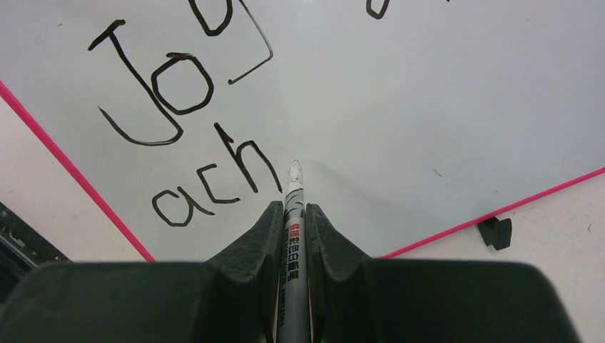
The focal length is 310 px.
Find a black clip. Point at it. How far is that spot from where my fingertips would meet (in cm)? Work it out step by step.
Where the fingertips would meet: at (293, 209), depth: about 14.9 cm
Black clip: at (496, 232), depth: about 26.9 cm
Ahead = object depth - fingertip depth = 26.9 - 14.9 = 12.0 cm
Right of the fingertips: about 17.5 cm
Down from the fingertips: about 3.5 cm
Total distance = sqrt(ahead^2 + right^2 + down^2) = sqrt(12.0^2 + 17.5^2 + 3.5^2) = 21.5 cm
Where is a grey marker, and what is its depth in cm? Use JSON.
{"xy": [294, 187], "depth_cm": 15.8}
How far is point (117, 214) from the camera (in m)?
0.217
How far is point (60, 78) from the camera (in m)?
0.169
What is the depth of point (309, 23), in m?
0.178
